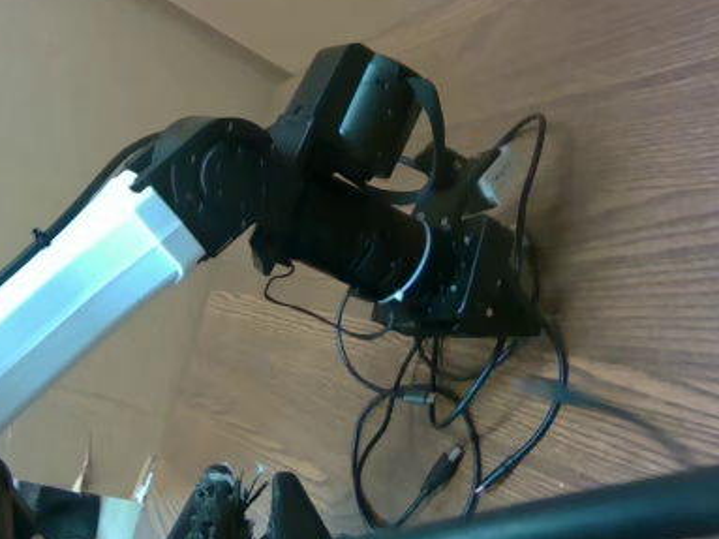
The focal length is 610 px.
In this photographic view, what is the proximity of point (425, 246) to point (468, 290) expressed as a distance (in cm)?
3.6

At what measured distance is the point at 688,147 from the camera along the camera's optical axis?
0.432m

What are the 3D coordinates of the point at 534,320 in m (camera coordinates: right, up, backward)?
(0.117, -0.035, -0.438)

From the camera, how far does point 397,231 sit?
0.370m

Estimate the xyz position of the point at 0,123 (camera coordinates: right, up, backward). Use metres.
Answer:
(-0.519, 0.214, -0.816)

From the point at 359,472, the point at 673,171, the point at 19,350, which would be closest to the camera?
the point at 19,350

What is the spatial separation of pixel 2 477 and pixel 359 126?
11.53 inches

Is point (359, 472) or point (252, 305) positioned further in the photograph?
point (252, 305)

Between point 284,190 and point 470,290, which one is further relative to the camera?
point 470,290

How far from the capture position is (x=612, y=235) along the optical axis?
0.452 meters

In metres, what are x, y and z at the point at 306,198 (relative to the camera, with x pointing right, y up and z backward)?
(-0.030, 0.040, -0.339)

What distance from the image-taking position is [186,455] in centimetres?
86.9

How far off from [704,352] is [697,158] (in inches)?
4.99

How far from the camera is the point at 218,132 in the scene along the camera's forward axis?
298mm

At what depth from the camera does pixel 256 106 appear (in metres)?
1.040

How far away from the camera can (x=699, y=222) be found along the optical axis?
0.409 meters

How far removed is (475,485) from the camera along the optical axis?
1.530 feet

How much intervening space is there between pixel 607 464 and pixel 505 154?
0.677 feet

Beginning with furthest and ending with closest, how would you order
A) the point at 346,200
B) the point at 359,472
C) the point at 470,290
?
the point at 359,472 → the point at 470,290 → the point at 346,200

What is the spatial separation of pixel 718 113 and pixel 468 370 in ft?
0.799

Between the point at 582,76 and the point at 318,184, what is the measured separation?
29.0cm

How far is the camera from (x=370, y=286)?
37.7cm

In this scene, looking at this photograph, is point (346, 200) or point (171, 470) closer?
point (346, 200)
